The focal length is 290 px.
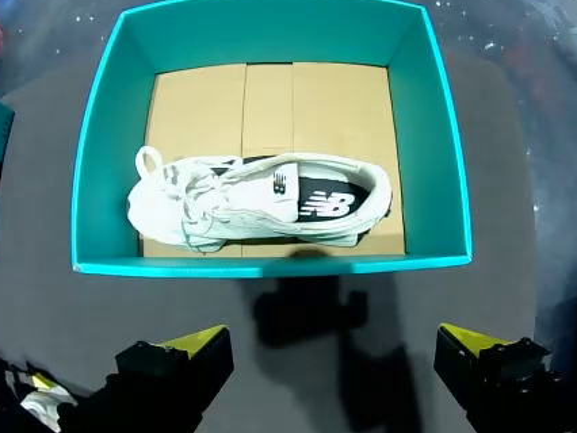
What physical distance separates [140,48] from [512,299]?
26.73 inches

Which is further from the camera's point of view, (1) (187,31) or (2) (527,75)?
(2) (527,75)

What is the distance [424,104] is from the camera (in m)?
0.279

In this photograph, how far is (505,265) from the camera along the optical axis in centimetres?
35.6

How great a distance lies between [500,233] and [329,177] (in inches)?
11.91

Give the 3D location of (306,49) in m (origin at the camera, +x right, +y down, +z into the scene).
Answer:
(0.018, -0.229, 0.347)

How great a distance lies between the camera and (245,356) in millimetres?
336

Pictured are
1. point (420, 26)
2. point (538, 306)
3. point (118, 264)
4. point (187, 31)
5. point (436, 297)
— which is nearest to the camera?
point (118, 264)

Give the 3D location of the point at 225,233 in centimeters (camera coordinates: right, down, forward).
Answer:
(-5.7, 1.5, 25.7)

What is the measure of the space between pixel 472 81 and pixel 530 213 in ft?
0.852

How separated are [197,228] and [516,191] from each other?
48.5 cm

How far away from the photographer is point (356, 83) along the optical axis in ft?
1.234

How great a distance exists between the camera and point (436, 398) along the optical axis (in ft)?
1.079

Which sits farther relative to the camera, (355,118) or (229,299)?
(355,118)

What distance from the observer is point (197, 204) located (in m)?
0.256

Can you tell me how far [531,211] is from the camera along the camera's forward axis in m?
0.369

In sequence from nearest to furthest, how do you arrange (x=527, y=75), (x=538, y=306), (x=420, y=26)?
(x=420, y=26) < (x=538, y=306) < (x=527, y=75)

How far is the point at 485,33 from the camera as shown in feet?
3.814

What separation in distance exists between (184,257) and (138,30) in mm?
301

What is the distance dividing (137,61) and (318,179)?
0.294 meters

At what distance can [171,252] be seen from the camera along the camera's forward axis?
34.6 centimetres

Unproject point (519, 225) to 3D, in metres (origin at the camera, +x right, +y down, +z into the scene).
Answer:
(0.382, 0.011, 0.366)

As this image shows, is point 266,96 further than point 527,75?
No
